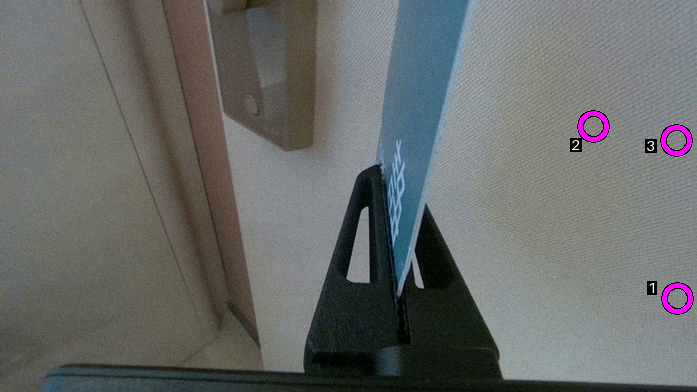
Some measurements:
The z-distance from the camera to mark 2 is eleven centimetres.
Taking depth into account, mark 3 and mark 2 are two centimetres apart.
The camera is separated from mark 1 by twelve centimetres.
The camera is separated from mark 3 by ten centimetres.
